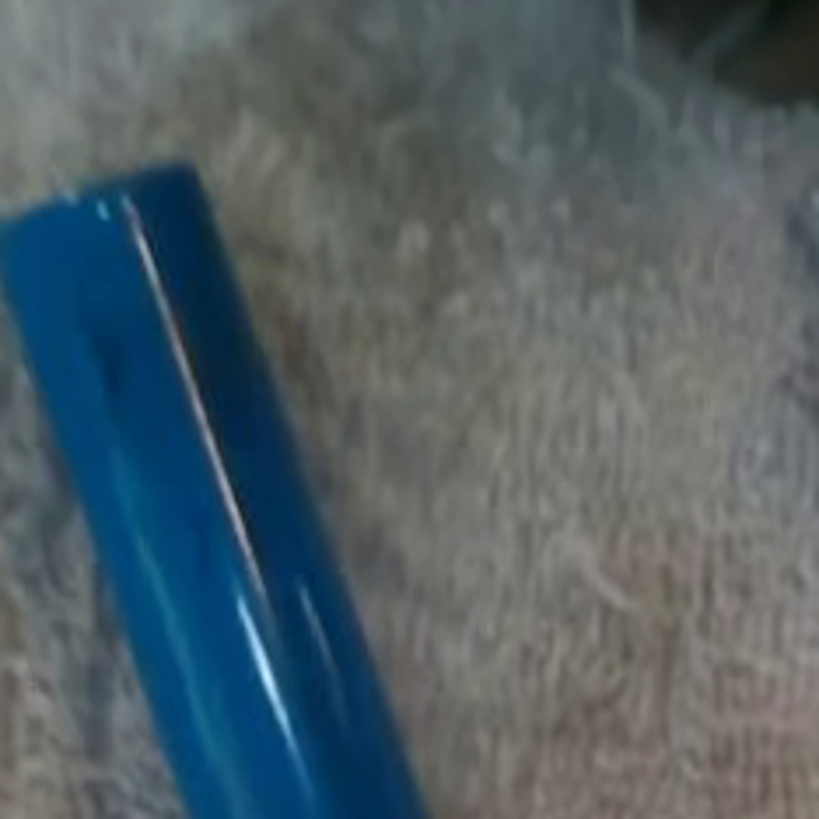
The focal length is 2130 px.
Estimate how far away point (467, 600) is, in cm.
17.8
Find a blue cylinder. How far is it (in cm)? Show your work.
Location: (278, 733)
Endpoints: (123, 625), (328, 553)
Size in pixels = √((328 - 123)² + (625 - 553)²) = 217 px
Physical size ≈ 1.7 cm
Depth = focal length × physical size / size in pixels = 2130 × 1.7 / 217 = 16.7 cm
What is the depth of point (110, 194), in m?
0.17
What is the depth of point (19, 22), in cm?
18.2
